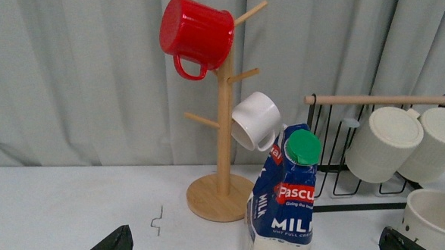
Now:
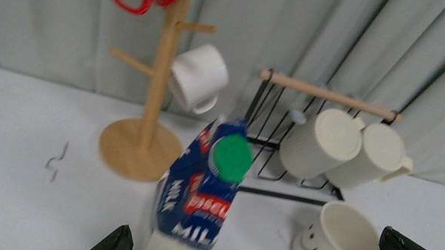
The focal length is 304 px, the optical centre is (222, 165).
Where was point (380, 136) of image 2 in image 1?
[439, 118]
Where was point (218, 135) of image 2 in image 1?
[286, 136]
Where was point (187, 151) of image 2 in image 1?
[264, 169]
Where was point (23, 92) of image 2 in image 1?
[120, 178]
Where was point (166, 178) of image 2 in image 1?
[252, 198]
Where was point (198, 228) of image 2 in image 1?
[292, 220]
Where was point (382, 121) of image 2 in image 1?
[437, 106]
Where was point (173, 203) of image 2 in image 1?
[265, 209]
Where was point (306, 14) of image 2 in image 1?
[329, 43]
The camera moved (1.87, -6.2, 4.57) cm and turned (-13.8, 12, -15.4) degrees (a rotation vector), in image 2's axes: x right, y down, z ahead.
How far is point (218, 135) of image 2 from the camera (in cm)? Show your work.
Match in image 1: (286, 136)
Lens distortion: small
With the camera's turn undone = (286, 136) rotated by (13.8, -12, 15.4) degrees = (239, 72)
Parallax in y = 72 - 135 = -63 px
Pixels from centre = 72 - 165 = -93 px
Depth = (focal length · move down - pixels from centre · move ahead) / parallax = (304 · (-6.2) - (-93) · 4.57) / (-63) = (-1884.8 - (-425.01)) / (-63) = -1459.79 / (-63) = 23.2 cm
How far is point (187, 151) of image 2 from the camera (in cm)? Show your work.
Match in image 1: (264, 169)
Lens distortion: small
With the camera's turn undone = (264, 169) rotated by (13.8, -12, 15.4) degrees = (208, 98)
Parallax in y = 98 - 151 = -53 px
Pixels from centre = 98 - 165 = -67 px
Depth = (focal length · move down - pixels from centre · move ahead) / parallax = (304 · (-6.2) - (-67) · 4.57) / (-53) = (-1884.8 - (-306.19)) / (-53) = -1578.61 / (-53) = 29.8 cm
